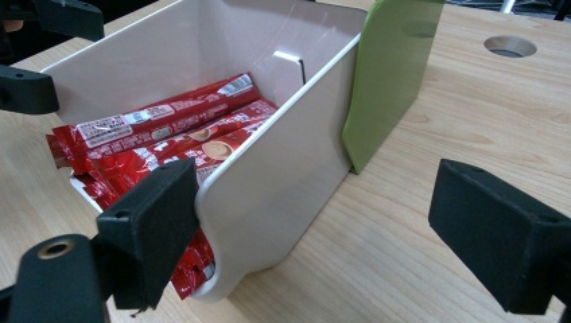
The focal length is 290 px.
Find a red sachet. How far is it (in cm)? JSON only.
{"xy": [93, 139], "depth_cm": 16.9}
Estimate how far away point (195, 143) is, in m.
0.188
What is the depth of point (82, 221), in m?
0.225
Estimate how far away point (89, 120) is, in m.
0.178
